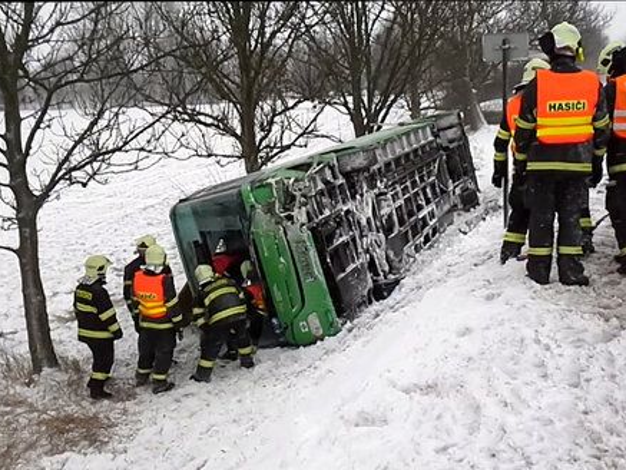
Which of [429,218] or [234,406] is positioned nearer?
[234,406]

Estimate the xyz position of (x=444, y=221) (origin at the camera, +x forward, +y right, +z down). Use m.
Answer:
(8.49, 1.73, -0.18)

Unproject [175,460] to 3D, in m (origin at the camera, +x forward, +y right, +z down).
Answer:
(4.78, -0.98, 1.61)

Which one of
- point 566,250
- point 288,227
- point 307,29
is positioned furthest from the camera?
point 307,29

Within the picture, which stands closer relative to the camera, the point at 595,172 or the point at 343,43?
the point at 595,172

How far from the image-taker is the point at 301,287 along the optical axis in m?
5.88

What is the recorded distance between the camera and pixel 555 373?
378 cm

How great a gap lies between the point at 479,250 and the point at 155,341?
3313 mm

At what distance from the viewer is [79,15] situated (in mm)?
3709

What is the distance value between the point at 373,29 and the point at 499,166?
4.93 m

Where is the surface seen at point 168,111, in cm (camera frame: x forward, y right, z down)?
(622, -134, -115)

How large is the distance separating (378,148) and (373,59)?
3.93 m

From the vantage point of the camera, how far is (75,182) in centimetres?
639

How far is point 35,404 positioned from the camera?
19.9 ft

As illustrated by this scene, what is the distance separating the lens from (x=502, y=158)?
5453mm

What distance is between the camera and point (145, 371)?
21.0ft

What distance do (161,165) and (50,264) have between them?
11.9 m

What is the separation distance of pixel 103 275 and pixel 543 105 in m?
4.18

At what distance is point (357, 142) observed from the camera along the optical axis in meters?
7.46

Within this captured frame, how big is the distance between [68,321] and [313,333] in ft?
14.8

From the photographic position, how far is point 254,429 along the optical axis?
4737mm

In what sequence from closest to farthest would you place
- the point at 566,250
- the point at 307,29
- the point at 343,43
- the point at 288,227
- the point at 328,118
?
the point at 566,250 → the point at 288,227 → the point at 307,29 → the point at 343,43 → the point at 328,118

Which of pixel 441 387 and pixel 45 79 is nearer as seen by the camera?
pixel 441 387
